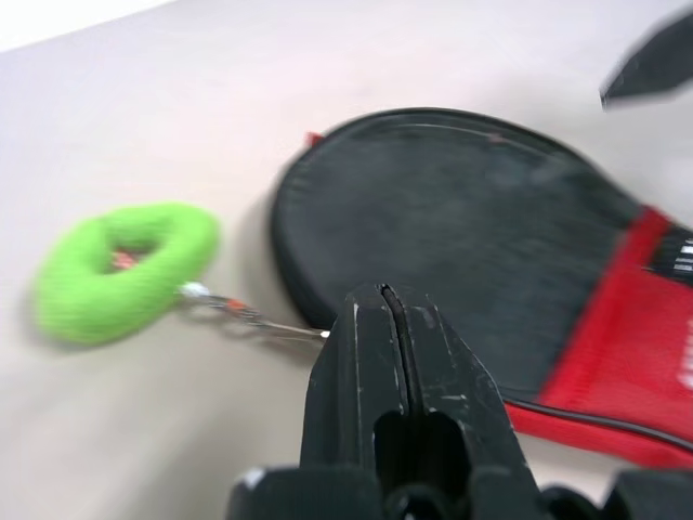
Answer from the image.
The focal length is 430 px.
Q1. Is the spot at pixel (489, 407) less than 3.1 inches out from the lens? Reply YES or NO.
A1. YES

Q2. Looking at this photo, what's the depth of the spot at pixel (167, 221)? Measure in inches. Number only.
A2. 8

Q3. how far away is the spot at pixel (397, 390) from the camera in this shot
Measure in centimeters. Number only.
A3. 6

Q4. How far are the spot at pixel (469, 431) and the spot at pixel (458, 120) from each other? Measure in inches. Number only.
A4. 9

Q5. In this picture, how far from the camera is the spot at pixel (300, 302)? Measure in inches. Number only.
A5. 6

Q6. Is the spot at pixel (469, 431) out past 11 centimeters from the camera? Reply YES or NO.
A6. NO

